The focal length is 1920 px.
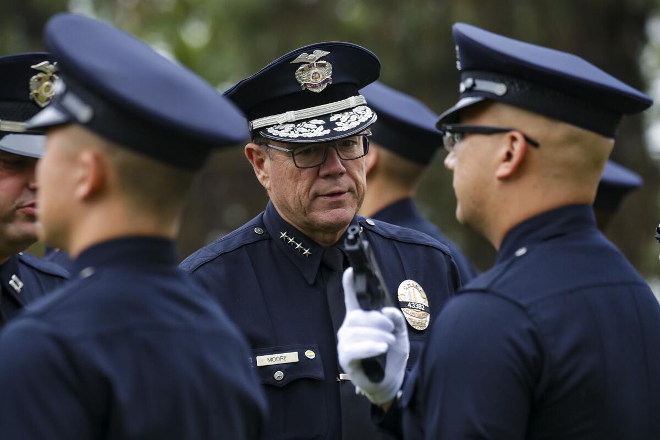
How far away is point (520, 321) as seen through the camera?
5.12 m

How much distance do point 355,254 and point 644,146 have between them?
12.6 m

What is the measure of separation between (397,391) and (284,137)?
182 cm

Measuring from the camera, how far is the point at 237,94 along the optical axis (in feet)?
25.3

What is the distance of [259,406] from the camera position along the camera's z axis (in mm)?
4672

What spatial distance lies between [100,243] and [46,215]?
195mm

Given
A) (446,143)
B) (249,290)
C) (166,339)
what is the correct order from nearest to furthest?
(166,339)
(446,143)
(249,290)

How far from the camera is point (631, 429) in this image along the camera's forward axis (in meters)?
5.15

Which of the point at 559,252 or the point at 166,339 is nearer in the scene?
the point at 166,339

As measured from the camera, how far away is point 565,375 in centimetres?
508

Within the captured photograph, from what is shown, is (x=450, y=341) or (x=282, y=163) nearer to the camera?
(x=450, y=341)

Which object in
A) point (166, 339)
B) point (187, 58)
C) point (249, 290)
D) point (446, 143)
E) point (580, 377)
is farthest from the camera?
point (187, 58)

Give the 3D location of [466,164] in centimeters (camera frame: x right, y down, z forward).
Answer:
(41, -16, 571)

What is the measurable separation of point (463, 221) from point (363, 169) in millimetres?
1983

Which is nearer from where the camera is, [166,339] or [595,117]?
[166,339]

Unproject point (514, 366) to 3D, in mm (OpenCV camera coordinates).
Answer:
(484, 383, 5031)

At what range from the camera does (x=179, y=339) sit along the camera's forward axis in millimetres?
4309

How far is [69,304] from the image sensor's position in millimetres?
4199

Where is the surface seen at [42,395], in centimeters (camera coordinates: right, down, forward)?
(-59, 36, 391)

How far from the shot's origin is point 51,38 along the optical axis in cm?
435

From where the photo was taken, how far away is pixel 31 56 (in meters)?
7.29

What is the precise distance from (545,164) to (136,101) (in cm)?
160

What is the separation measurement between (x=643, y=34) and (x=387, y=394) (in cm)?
1226
